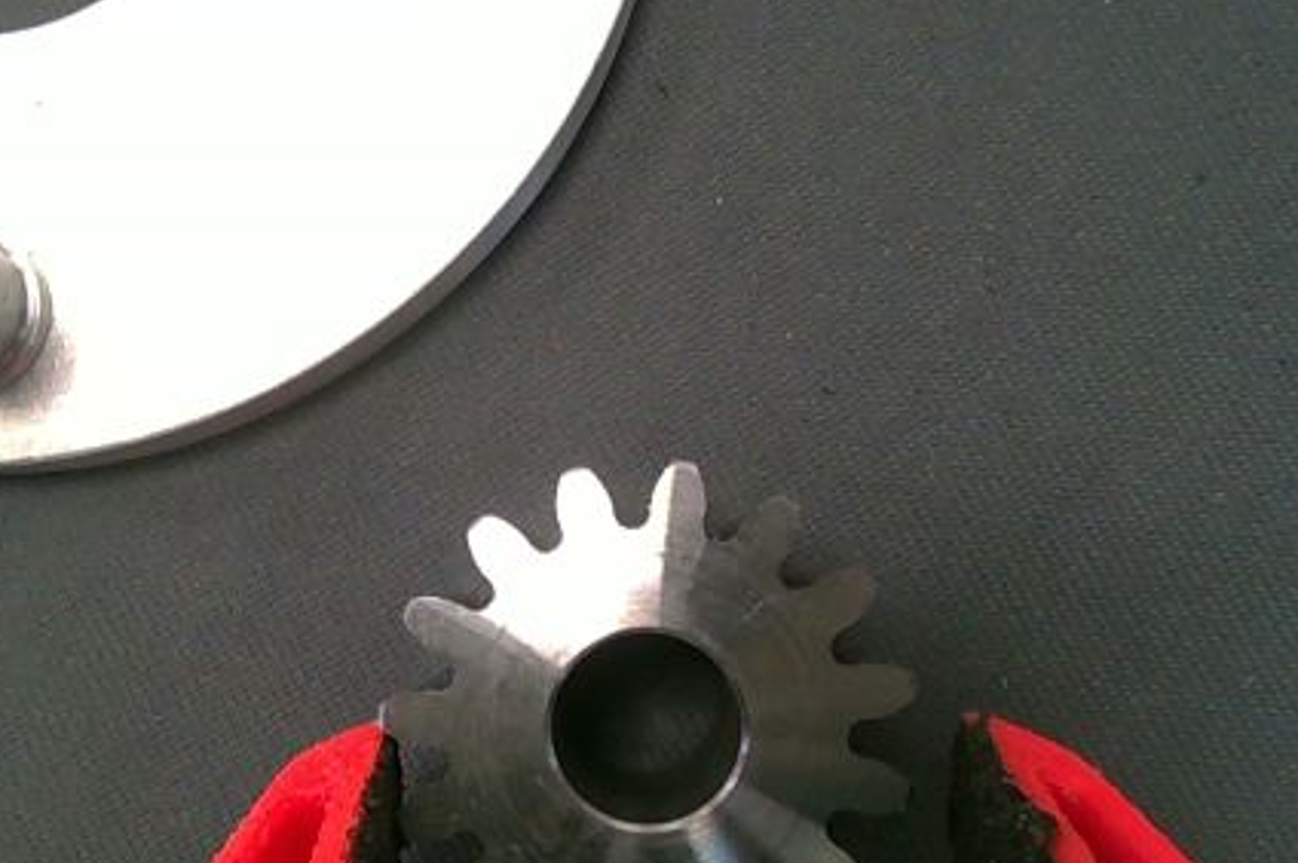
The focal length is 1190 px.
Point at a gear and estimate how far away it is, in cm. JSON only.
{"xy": [521, 751], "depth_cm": 9.1}
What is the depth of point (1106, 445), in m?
0.114
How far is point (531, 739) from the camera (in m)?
0.091
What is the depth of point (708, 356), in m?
0.116
